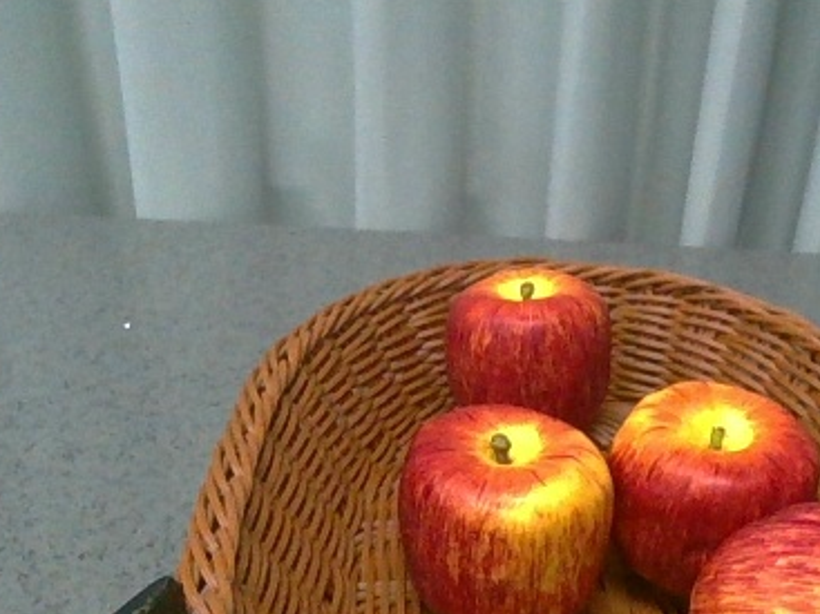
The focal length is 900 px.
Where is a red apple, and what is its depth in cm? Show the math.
Location: (503, 487)
Edges: (398, 512), (609, 533)
Apparent span = sqrt((609 - 398)**2 + (533 - 512)**2) = 212 px
Real span ~ 6.5 cm
Distance from the camera = focal length * real span / apparent span = 900 * 6.5 / 212 = 27.6 cm
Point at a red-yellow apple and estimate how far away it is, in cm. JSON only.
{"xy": [812, 603], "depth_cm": 21.7}
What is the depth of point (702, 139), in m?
0.627
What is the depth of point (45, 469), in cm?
38.7
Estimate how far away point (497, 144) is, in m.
0.661
